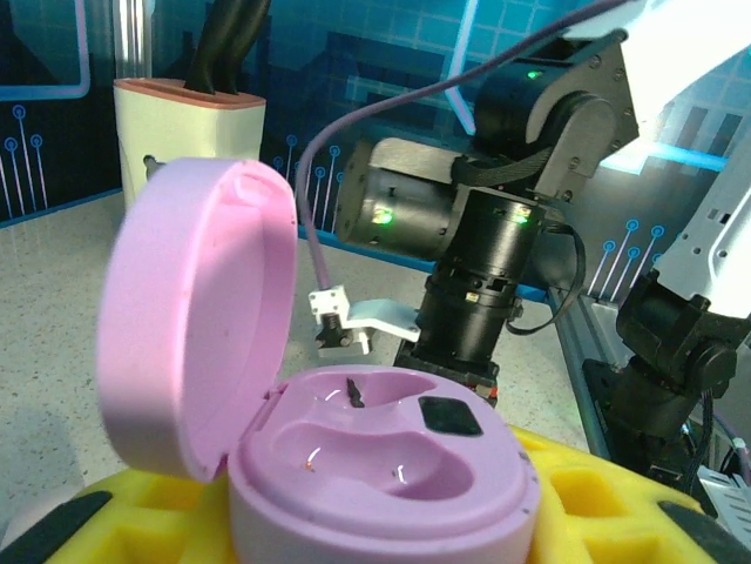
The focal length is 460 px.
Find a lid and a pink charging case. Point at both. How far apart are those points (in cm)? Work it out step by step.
Lid: pixel (176, 425), depth ~ 4.2 cm
Pink charging case: pixel (418, 475), depth ~ 5.9 cm
Offset across the image ~ 2.7 cm
Depth offset = 5.9 - 4.2 = 1.7 cm
Total distance = sqrt(offset across the image**2 + depth offset**2) = sqrt(2.7**2 + 1.7**2) = 3.2 cm
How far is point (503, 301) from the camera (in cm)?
28.5
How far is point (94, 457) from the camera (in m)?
0.305
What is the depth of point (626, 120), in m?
0.249
